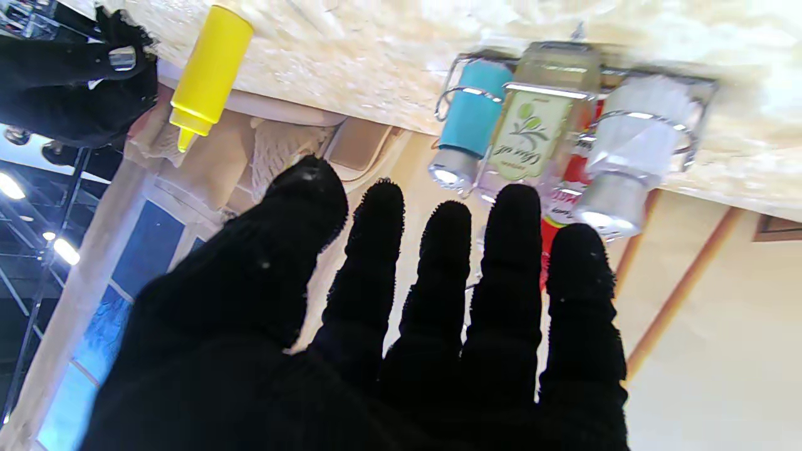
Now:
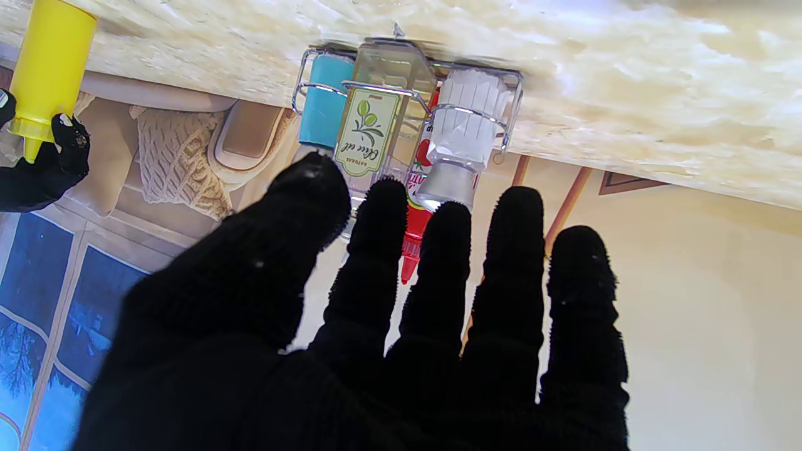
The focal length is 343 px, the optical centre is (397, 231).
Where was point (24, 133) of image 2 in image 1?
[183, 124]
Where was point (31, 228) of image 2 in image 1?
[150, 216]
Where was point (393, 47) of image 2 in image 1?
[564, 51]
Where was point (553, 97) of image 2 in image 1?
[745, 114]
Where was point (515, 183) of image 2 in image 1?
[646, 219]
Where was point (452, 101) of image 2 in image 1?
[631, 108]
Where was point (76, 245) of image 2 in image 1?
[186, 236]
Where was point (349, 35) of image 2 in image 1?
[515, 40]
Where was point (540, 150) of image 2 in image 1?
[684, 182]
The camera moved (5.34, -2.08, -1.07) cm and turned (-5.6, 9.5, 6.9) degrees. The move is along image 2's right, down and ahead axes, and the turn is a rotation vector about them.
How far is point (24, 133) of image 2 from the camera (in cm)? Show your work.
Same point in image 1: (183, 124)
Lens distortion: too large to triangulate
Depth by eye ≈ 31.4 cm
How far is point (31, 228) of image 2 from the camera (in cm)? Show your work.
Same point in image 1: (150, 216)
Lens distortion: too large to triangulate
Depth by eye ≈ 63.7 cm
